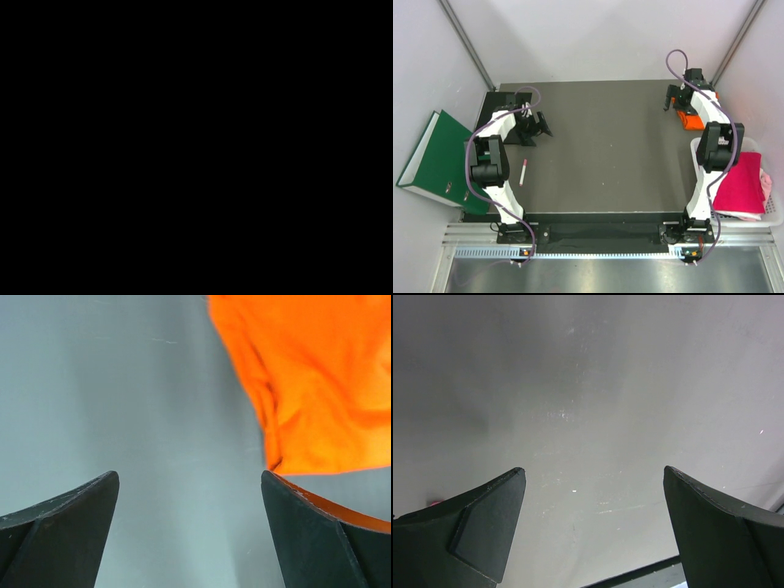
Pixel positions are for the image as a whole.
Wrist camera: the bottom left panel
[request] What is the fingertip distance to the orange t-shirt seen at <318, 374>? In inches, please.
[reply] 6 in
